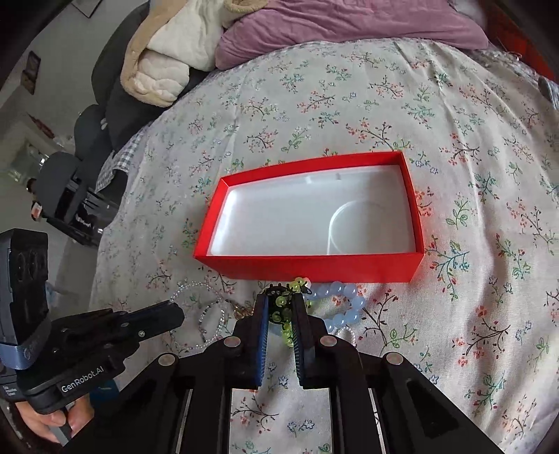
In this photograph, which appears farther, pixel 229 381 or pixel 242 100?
pixel 242 100

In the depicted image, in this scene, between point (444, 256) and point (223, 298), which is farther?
point (223, 298)

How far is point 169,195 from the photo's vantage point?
35.0cm

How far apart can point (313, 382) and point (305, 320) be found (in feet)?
0.11

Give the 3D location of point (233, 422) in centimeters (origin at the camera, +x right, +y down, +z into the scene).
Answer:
(-4.6, 17.2, 15.4)

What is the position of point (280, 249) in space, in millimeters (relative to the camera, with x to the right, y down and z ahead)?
(0, 3, 175)

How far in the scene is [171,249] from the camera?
0.29m

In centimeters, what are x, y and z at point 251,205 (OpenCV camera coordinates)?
(-2.9, -4.0, 20.7)

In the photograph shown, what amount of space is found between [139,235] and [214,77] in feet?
1.84

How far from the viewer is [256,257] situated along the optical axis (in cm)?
15.4

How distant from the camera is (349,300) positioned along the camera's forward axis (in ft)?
0.56

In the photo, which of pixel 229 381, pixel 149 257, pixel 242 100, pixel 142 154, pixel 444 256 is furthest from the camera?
pixel 142 154

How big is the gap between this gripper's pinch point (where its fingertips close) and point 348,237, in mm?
72

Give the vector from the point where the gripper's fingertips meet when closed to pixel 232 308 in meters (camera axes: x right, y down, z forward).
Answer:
(-0.051, 0.029, 0.087)

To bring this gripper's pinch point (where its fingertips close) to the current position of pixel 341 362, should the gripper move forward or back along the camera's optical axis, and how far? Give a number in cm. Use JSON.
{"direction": "back", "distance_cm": 6.2}

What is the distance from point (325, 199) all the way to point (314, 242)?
0.133 ft

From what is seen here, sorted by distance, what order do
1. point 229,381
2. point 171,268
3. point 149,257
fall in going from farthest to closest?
1. point 149,257
2. point 171,268
3. point 229,381

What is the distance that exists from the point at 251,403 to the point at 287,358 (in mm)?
60

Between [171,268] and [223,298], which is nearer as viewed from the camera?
[223,298]

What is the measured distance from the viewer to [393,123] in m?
0.21

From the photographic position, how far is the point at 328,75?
27.3 centimetres

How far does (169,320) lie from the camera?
5.56 inches

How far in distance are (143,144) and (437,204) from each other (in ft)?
2.66

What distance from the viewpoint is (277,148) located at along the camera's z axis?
0.907 ft

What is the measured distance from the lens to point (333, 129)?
0.805ft

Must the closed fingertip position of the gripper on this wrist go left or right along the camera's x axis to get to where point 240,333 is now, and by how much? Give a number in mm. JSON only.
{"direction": "left", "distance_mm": 18}

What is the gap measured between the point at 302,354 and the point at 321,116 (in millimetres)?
295
